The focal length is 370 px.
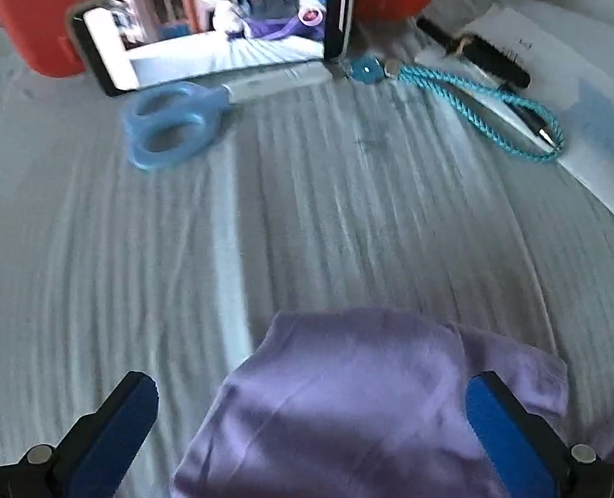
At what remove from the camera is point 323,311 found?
0.152 meters

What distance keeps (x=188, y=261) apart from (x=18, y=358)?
0.106 metres

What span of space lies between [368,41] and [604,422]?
0.909 feet

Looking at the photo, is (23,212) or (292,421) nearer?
(292,421)

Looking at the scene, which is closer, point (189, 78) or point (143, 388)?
point (143, 388)

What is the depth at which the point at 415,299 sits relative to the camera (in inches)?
6.11

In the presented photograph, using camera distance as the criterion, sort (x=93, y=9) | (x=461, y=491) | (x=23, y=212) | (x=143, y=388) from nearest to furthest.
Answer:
(x=143, y=388), (x=461, y=491), (x=93, y=9), (x=23, y=212)

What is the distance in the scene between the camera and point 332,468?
0.124 meters

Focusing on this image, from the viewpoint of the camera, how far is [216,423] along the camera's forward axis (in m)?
0.131

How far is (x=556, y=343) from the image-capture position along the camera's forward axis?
146 mm

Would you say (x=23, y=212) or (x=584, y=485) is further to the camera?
(x=23, y=212)

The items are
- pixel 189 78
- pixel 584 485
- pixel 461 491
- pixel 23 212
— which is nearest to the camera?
pixel 584 485

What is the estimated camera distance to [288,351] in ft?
0.456

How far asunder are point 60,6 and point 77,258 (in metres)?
0.147

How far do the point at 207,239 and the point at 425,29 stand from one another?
216 millimetres

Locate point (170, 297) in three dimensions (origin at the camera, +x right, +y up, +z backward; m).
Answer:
(-0.060, -0.021, -0.154)

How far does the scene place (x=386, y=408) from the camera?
0.433 ft

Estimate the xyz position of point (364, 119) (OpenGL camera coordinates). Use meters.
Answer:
(0.032, 0.073, -0.199)

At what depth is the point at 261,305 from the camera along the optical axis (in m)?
0.153

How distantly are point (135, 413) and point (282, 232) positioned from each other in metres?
0.103

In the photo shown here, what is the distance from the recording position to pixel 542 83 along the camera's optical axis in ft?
0.724

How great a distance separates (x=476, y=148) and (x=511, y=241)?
0.194 feet

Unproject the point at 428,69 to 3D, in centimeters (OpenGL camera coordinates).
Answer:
(7.5, 11.3, -20.4)
